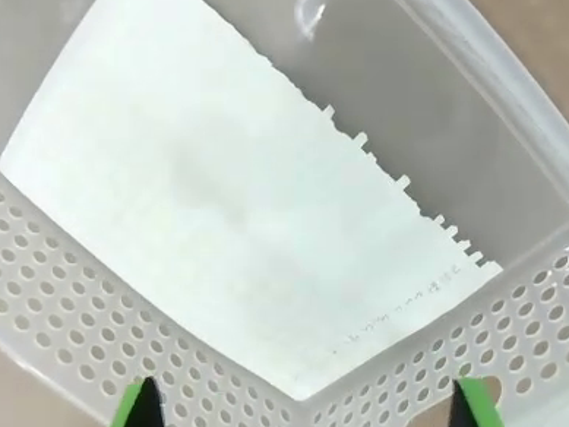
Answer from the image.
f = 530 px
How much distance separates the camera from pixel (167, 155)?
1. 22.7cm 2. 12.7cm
1

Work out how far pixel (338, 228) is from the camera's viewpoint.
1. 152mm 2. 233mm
2

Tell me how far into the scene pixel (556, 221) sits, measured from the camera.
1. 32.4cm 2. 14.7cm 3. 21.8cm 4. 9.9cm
3

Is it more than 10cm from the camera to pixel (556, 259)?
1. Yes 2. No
1

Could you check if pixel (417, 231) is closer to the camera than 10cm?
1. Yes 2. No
2

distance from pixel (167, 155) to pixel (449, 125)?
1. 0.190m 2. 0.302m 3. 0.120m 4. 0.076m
3

